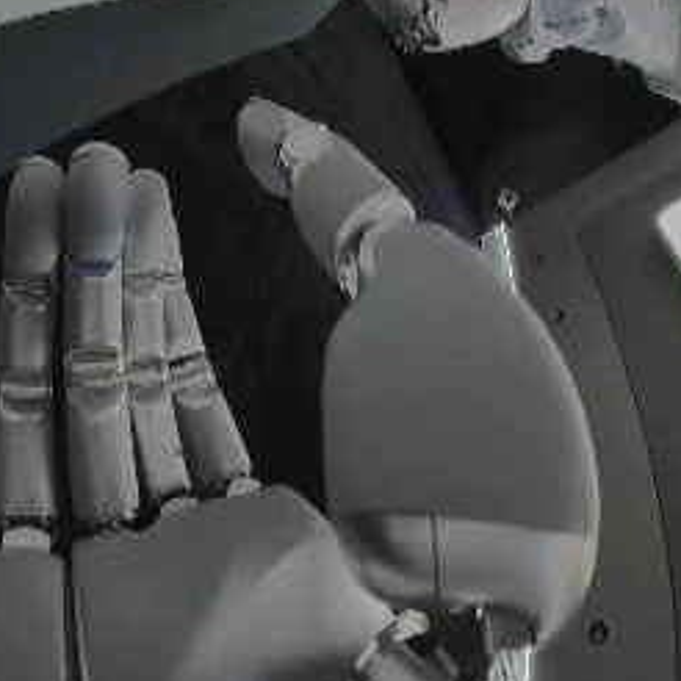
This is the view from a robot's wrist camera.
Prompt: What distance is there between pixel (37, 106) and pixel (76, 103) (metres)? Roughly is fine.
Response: I'd say 0.05 m.

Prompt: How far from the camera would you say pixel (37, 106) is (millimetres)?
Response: The camera is 173 mm from pixel (37, 106).

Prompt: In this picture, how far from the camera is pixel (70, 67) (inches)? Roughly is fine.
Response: It's roughly 7 in from the lens.

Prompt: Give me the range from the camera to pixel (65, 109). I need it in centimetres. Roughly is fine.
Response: Depth: 20 cm.

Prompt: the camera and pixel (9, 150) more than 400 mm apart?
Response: No

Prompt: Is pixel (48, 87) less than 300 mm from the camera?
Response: Yes

